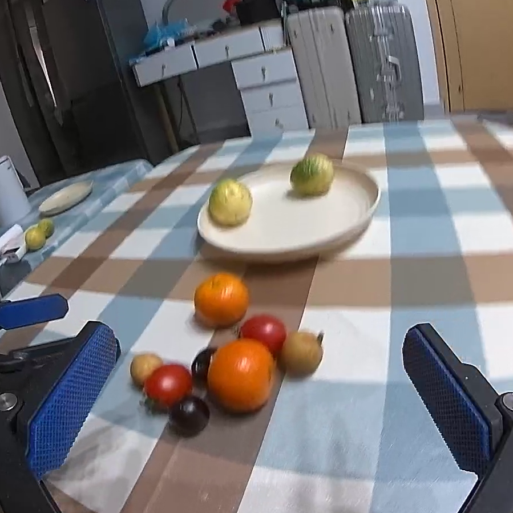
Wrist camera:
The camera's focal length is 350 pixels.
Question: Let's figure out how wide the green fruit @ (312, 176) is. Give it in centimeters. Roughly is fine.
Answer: 5

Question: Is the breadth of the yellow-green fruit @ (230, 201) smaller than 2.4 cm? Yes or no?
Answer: no

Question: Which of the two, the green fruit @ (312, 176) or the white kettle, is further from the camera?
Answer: white kettle

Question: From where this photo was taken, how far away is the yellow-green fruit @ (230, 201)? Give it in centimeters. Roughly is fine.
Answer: 36

